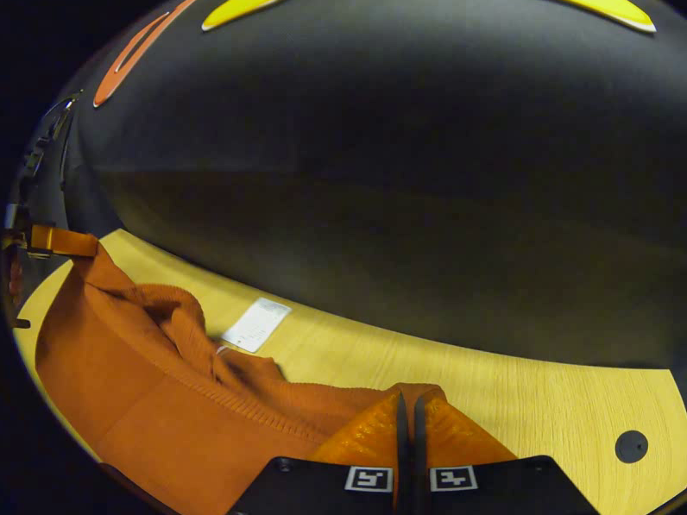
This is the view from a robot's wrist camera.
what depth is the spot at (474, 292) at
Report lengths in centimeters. 18.5 centimeters
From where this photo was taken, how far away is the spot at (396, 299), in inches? 8.9 inches
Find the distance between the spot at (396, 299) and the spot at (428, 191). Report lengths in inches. 4.5 inches
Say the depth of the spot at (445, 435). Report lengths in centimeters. 8.2 centimeters
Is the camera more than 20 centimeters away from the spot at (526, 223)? no
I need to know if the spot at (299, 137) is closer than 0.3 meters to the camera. yes
